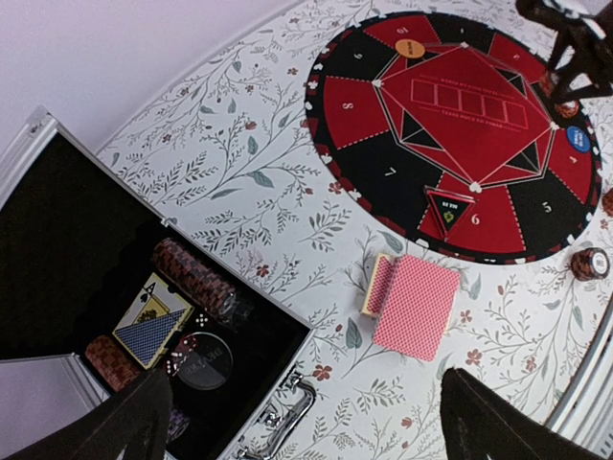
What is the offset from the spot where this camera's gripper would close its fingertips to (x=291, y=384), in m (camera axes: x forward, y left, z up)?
(0.210, 0.012, -0.109)

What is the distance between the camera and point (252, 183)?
0.393 meters

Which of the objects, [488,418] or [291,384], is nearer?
[488,418]

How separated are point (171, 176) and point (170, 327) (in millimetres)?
201

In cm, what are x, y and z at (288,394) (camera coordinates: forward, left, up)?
(30.2, 1.5, -17.1)

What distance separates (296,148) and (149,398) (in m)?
0.360

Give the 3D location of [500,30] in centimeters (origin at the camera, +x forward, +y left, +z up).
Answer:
(47.5, -38.1, 37.8)

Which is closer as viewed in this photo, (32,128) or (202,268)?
(32,128)

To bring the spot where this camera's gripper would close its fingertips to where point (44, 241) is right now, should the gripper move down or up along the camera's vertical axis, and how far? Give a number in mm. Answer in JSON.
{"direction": "up", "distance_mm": 39}

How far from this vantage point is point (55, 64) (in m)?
0.307

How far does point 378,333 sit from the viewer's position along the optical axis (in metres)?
0.286

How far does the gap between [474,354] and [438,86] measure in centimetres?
36.5

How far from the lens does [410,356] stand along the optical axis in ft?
0.927

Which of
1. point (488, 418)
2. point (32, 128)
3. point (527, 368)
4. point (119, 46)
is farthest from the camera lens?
point (119, 46)

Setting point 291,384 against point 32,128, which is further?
point 291,384

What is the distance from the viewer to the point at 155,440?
7.9cm

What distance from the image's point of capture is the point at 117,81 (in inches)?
15.98

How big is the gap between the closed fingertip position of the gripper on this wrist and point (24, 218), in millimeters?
211

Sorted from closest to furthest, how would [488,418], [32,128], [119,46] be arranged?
[488,418] → [32,128] → [119,46]

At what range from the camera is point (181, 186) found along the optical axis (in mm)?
402

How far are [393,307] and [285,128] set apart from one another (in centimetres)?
26.3

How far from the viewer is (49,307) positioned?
237 mm

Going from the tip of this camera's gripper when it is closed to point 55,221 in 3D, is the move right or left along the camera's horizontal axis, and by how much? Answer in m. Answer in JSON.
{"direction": "left", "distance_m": 0.187}

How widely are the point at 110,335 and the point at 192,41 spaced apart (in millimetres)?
454

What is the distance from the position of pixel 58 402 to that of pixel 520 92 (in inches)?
31.68

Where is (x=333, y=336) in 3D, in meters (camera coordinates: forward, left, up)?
(0.321, -0.031, -0.114)

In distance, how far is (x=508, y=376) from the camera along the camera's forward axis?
0.283 m
